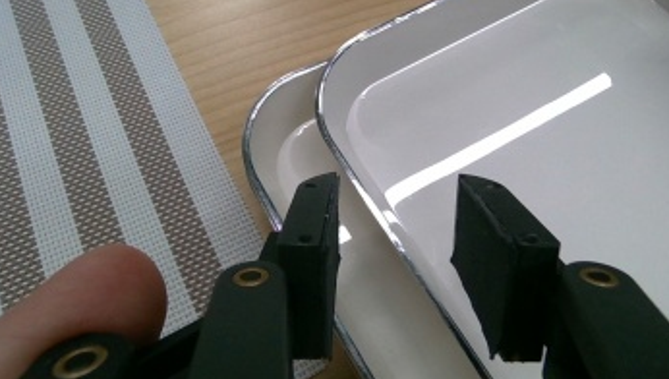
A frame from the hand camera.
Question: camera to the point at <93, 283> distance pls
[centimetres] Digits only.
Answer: 6.4

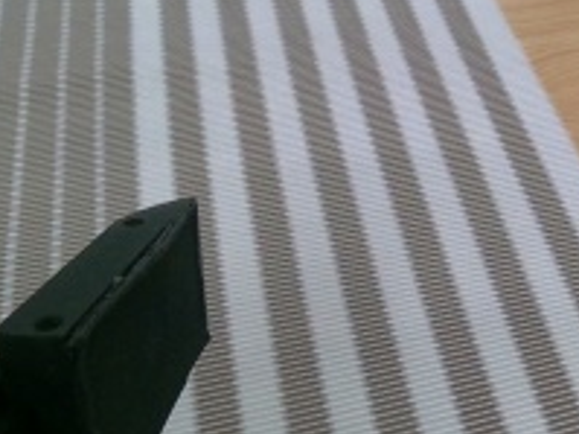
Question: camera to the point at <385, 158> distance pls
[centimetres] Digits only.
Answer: 21.6

